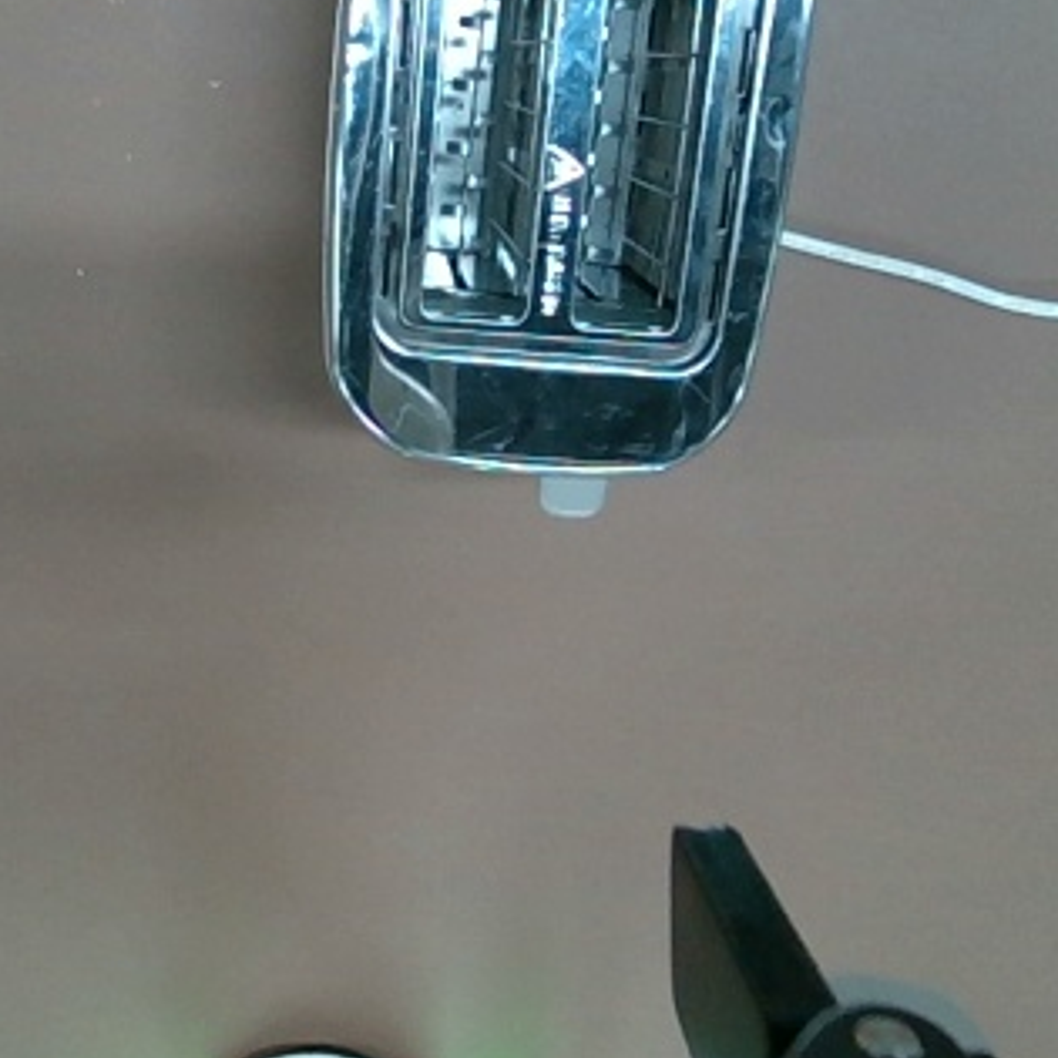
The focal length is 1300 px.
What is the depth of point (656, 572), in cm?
65.9
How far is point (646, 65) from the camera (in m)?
0.51
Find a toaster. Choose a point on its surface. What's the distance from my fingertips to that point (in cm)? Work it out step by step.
Where the fingertips would meet: at (288, 854), depth ≈ 16.4 cm
Toaster: at (576, 236), depth ≈ 44.0 cm
Forward = object depth - fingertip depth = 44.0 - 16.4 = 27.6 cm
Right of the fingertips ≈ 7.9 cm
Down from the fingertips ≈ -10.9 cm
Distance = sqrt(forward^2 + right^2 + down^2) = sqrt(27.6^2 + 7.9^2 + (-10.9)^2) = 30.7 cm
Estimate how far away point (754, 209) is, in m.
0.44
